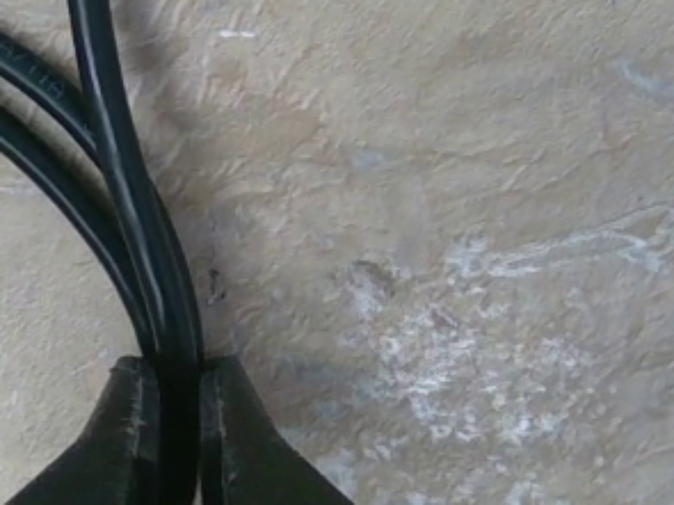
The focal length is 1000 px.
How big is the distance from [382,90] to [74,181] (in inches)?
1.77

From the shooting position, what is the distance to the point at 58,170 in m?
0.14

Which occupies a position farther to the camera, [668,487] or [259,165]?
[668,487]

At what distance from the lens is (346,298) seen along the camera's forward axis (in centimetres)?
15.0

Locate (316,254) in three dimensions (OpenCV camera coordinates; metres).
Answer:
(-0.004, 0.000, 0.147)

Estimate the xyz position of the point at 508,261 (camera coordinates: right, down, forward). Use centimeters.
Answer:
(2.4, 0.1, 15.0)

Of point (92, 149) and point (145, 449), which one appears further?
point (92, 149)

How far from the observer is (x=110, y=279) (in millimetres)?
143

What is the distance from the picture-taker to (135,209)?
0.436 feet

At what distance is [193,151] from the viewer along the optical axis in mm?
140

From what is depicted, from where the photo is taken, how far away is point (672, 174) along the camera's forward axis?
0.15m

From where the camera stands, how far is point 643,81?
0.14 meters

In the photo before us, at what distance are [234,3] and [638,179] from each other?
0.205 ft

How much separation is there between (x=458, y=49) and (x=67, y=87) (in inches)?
2.12

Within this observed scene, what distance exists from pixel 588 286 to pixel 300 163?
4.7cm

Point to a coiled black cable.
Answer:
(94, 7)

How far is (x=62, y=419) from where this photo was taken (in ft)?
0.50

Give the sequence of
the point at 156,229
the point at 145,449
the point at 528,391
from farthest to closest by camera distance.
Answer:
the point at 528,391 > the point at 156,229 > the point at 145,449
